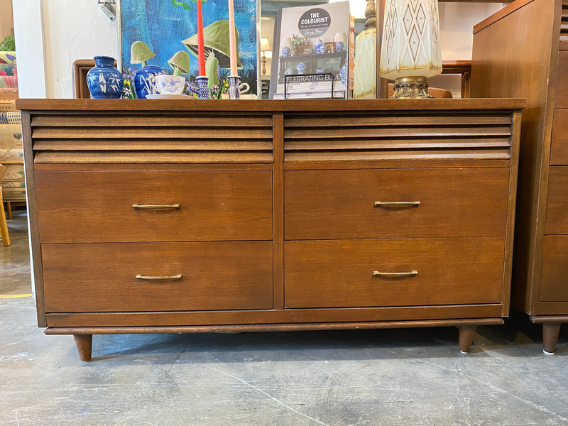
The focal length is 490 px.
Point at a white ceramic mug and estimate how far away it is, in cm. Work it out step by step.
Location: (167, 84)
Edge pixels: (148, 80), (184, 85)
Apparent size = sqrt((184 - 148)**2 + (85 - 80)**2) = 36 px
True size ~ 11.3 cm
Distance = focal length * true size / apparent size = 490 * 11.3 / 36 = 153.8 cm
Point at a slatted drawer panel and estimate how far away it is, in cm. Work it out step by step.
Location: (150, 137)
Edge pixels: (33, 137), (270, 137)
Apparent size = 270 - 33 = 237 px
True size ~ 64.6 cm
Distance = focal length * true size / apparent size = 490 * 64.6 / 237 = 133.6 cm
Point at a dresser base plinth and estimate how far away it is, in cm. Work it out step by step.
Location: (86, 332)
Edge pixels: (47, 332), (502, 321)
Apparent size = sqrt((502 - 47)**2 + (332 - 321)**2) = 455 px
True size ~ 133.7 cm
Distance = focal length * true size / apparent size = 490 * 133.7 / 455 = 144.0 cm
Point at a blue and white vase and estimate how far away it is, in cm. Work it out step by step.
Location: (104, 79)
Edge pixels: (99, 56), (108, 99)
Apparent size = sqrt((108 - 99)**2 + (99 - 56)**2) = 44 px
True size ~ 12.8 cm
Distance = focal length * true size / apparent size = 490 * 12.8 / 44 = 142.5 cm
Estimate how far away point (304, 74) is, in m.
1.60
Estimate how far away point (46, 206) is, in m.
1.34
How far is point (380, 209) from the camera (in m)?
1.38
